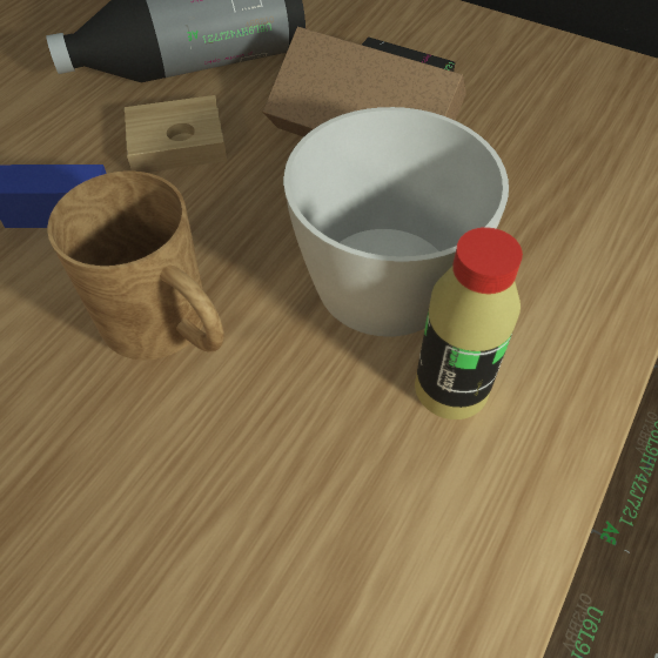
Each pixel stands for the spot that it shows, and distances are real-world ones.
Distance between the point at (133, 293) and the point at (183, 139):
21.0 centimeters
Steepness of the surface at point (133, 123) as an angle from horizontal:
0°
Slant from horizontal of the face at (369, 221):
76°
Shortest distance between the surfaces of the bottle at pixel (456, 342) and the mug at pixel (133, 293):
11.1 centimeters
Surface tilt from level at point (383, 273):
84°
